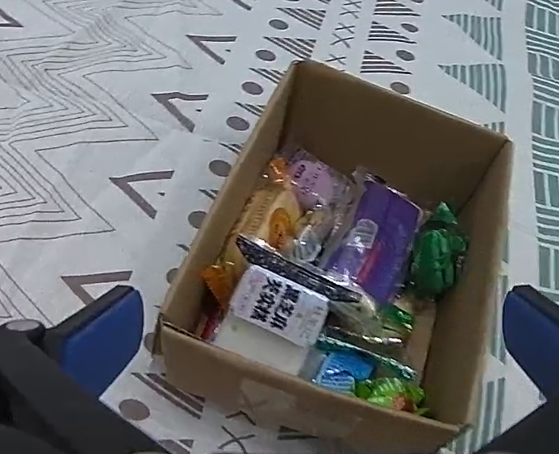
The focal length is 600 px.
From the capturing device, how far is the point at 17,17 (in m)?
0.489

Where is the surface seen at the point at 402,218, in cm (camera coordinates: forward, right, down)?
(39.8, 8.3, -0.5)

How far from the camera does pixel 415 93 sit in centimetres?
51.8

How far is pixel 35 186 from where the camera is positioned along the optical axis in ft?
1.314

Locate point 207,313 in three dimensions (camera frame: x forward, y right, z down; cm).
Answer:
(34.0, -4.1, 5.0)

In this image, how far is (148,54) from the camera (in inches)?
19.23

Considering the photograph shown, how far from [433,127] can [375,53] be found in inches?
7.38

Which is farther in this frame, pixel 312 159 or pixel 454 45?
pixel 454 45

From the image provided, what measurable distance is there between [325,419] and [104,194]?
0.221m

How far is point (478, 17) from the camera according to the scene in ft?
1.972

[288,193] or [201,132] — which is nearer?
[288,193]

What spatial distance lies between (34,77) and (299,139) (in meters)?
0.227

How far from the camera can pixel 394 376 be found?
34.3 cm

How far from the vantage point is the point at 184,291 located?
0.979 ft

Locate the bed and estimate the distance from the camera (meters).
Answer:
(9, 61), 0.458 meters

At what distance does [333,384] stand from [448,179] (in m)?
0.171

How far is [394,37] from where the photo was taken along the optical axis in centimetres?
55.5

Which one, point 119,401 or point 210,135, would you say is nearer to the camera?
point 119,401
